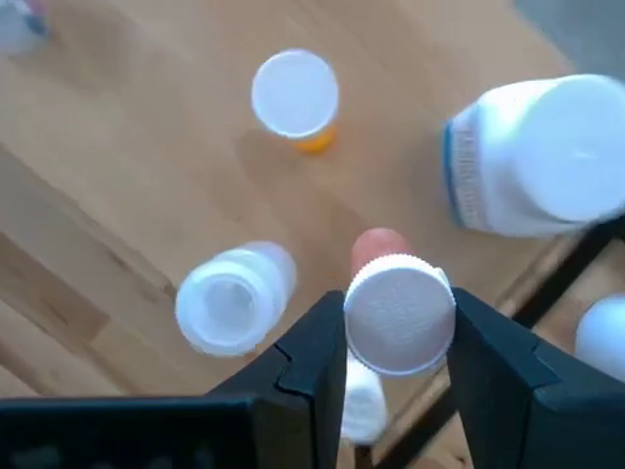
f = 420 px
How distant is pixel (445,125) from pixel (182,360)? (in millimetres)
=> Straight line: 283 millimetres.
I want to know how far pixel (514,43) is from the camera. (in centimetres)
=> Somewhere near 18.1 centimetres.
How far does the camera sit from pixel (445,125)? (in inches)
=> Maybe 7.3 inches.
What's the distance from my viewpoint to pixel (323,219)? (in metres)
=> About 0.194 metres.
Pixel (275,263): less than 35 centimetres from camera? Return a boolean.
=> true
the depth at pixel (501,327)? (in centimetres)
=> Estimated at 7.8 centimetres.
